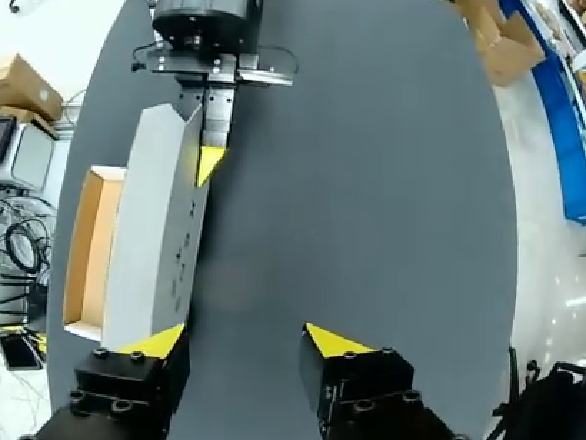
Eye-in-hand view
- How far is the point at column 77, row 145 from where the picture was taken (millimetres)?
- 325 millimetres
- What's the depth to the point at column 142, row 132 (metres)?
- 0.157 metres
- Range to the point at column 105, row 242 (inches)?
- 12.3 inches
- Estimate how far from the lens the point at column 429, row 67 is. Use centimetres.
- 43.4 centimetres
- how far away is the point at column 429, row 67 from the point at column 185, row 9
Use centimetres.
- 44.4 centimetres
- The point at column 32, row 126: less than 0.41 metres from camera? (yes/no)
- No
